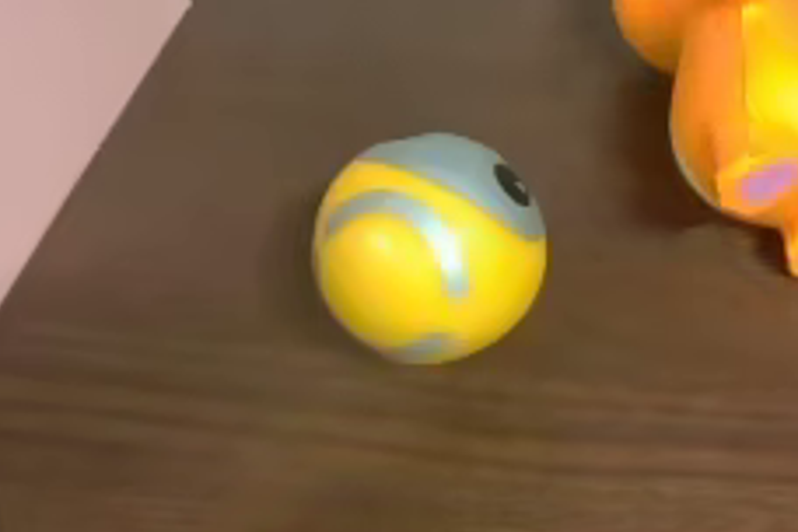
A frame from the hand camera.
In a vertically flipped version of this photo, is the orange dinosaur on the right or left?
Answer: right
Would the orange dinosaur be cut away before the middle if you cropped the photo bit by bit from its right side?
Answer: yes
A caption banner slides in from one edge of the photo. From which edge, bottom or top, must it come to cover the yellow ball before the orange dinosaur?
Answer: bottom
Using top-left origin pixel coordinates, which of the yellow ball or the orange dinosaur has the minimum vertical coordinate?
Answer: the orange dinosaur
